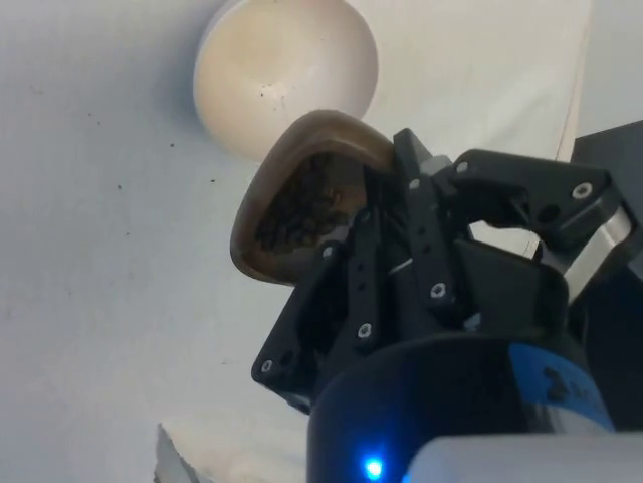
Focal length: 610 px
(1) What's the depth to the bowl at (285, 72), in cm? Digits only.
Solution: 42.2
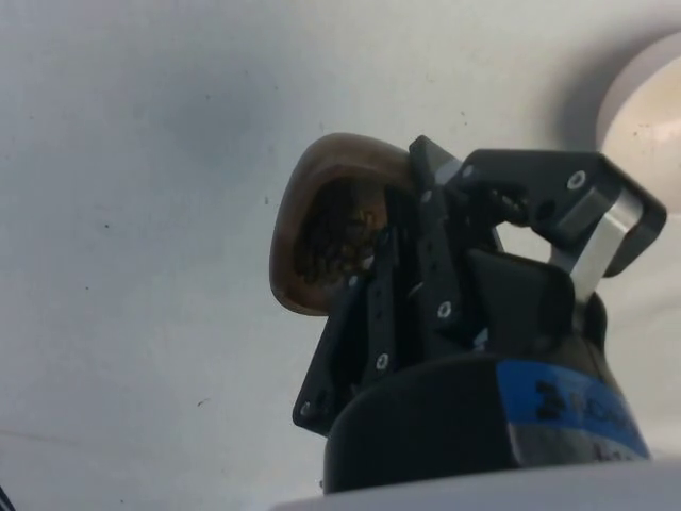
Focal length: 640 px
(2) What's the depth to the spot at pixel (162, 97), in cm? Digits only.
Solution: 39.3
